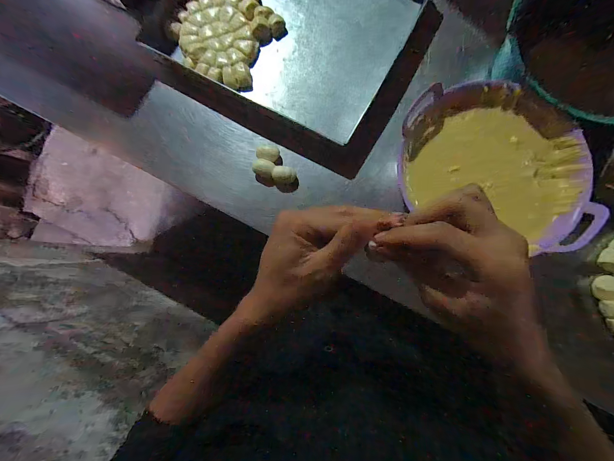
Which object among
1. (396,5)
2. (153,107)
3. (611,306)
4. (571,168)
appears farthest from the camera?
(153,107)

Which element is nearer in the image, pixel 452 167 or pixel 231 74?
pixel 452 167

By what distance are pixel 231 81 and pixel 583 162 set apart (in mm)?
646

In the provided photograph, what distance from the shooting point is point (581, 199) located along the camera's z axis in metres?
0.400

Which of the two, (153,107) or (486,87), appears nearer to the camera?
(486,87)

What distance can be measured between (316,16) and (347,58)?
127 millimetres

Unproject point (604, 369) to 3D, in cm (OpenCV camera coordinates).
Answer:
(53.0, 24.7, 46.5)

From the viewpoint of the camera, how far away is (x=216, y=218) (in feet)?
2.213

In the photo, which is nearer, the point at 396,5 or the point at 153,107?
the point at 396,5

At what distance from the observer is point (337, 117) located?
556 millimetres

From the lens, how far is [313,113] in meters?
0.564

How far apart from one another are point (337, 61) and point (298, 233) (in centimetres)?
53.0

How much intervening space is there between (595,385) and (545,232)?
0.321 metres

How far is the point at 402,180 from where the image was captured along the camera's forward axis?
1.470 ft

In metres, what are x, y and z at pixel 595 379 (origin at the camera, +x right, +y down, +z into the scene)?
(0.524, 0.270, 0.475)

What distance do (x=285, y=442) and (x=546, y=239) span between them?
1.505ft

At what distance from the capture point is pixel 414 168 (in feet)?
1.466

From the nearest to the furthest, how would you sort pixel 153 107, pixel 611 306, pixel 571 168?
pixel 571 168 → pixel 611 306 → pixel 153 107

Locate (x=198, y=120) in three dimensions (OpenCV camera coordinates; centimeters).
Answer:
(-24.0, -24.3, 58.0)

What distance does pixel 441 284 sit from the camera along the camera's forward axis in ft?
0.630

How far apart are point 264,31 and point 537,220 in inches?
25.38

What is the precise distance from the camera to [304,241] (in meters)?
0.208

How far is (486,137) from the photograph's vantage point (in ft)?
1.458
